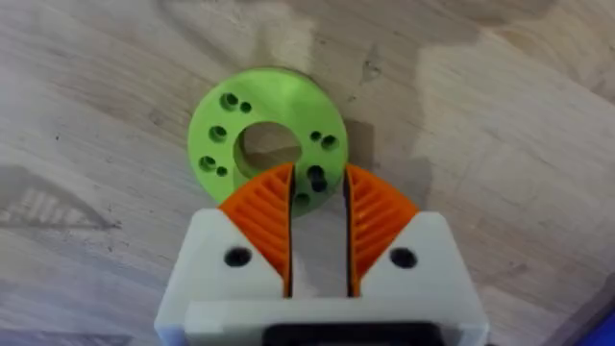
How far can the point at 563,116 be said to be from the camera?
20.3cm

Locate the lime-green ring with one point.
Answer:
[270,136]

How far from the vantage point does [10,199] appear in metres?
0.23

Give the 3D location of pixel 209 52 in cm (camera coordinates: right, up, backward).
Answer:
(-5.6, 6.3, -19.1)

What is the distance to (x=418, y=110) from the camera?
0.664ft

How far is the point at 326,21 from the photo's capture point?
18.4 centimetres

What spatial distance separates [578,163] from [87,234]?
12.55 inches

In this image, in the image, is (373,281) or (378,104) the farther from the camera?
(378,104)

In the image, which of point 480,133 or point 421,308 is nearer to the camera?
point 421,308

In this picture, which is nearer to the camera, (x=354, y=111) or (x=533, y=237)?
(x=354, y=111)

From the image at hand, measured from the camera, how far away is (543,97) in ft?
0.65

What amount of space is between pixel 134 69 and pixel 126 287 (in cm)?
15.8

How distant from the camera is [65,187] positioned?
0.731 ft

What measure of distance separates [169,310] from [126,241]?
15.1 centimetres

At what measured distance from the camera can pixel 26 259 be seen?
244 mm

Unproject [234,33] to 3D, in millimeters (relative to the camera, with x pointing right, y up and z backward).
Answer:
(-41, 72, -187)

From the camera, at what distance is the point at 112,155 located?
0.21 m

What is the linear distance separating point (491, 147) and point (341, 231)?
0.348ft
